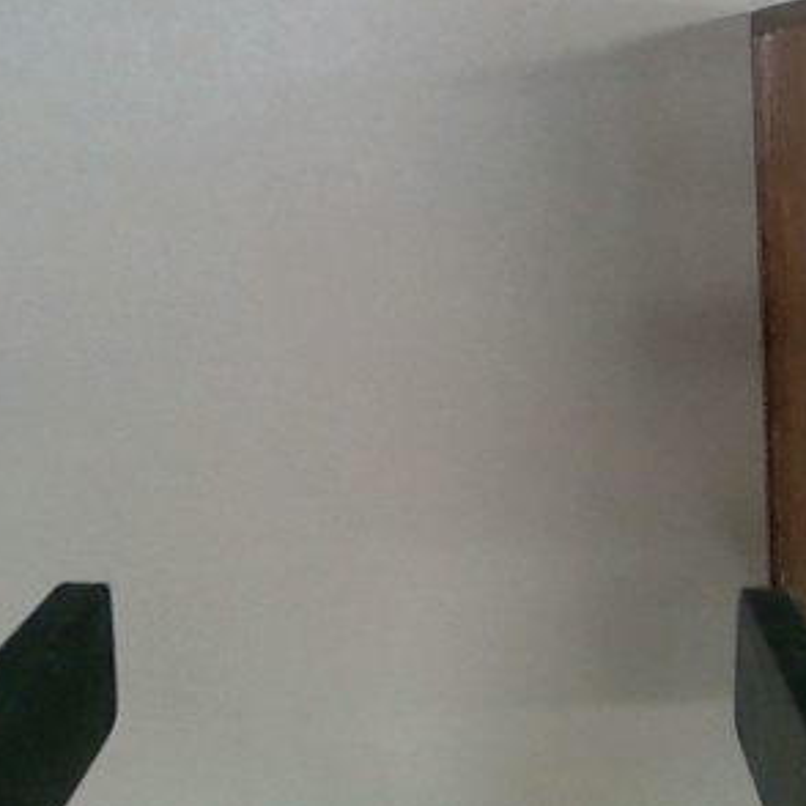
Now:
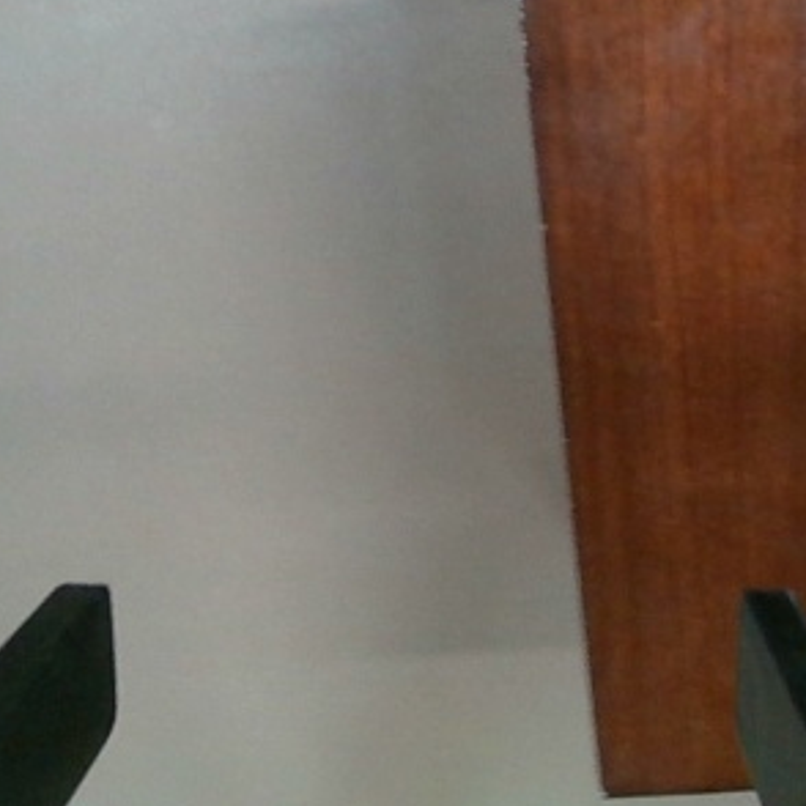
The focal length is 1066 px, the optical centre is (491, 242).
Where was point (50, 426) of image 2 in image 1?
[234, 462]
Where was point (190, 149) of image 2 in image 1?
[397, 193]
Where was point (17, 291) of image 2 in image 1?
[211, 327]
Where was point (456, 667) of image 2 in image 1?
[627, 715]
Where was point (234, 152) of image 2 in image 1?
[442, 198]
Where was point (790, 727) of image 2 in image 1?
on the gripper
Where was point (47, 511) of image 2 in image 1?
[224, 547]
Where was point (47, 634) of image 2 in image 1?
on the gripper
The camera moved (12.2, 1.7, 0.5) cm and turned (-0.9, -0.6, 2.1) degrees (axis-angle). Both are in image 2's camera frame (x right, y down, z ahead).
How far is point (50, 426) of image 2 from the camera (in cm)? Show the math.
Match in image 1: (234, 462)
Lens distortion: small
With the camera's turn undone = (234, 462) rotated by (0.9, 0.6, -2.1) degrees = (254, 453)
Parallax in x = 254 − 50 = 204 px
Pixels from centre = 254 − 491 = -237 px
Depth = (focal length × move right − pixels from centre × move ahead) ÷ parallax = (1066 × 12.2 − (-237) × 0.5) ÷ 204 = (13005.2 − (-118.5)) ÷ 204 = 13123.7 ÷ 204 = 64.3 cm
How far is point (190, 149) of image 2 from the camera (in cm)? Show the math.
Match in image 1: (397, 193)
Lens distortion: small
With the camera's turn undone = (397, 193) rotated by (0.9, 0.6, -2.1) degrees = (406, 180)
Parallax in x = 406 − 190 = 216 px
Pixels from centre = 406 − 491 = -85 px
Depth = (focal length × move right − pixels from centre × move ahead) ÷ parallax = (1066 × 12.2 − (-85) × 0.5) ÷ 216 = (13005.2 − (-42.5)) ÷ 216 = 13047.7 ÷ 216 = 60.4 cm
